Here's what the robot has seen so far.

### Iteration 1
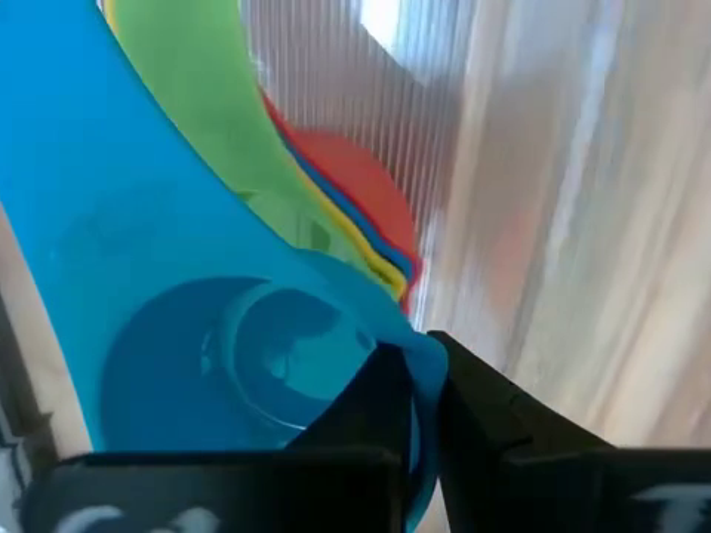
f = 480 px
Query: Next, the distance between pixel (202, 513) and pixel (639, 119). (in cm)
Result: 16.9
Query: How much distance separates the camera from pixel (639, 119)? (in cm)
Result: 15.2
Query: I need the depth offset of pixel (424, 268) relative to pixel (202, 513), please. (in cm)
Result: 15.6

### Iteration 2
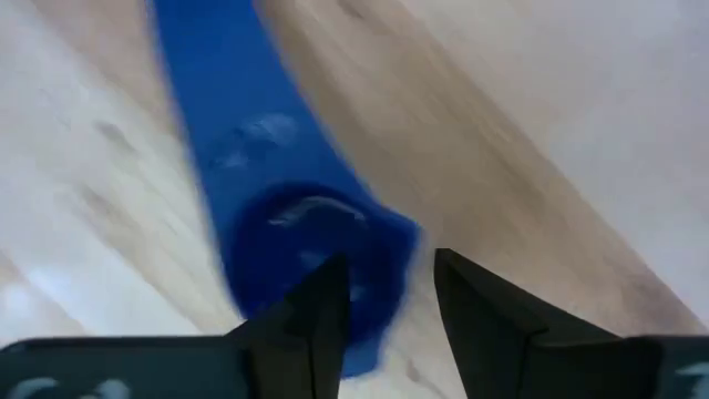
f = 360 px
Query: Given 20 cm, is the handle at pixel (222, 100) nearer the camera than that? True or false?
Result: true
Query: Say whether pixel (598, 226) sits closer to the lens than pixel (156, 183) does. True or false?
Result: true
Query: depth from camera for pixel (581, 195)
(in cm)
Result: 9.6
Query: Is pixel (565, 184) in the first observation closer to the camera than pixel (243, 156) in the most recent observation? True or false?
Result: false
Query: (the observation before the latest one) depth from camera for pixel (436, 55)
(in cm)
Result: 15.8
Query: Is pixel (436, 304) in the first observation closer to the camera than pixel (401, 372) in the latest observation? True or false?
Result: false
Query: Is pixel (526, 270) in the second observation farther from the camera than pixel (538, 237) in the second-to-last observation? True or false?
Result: false
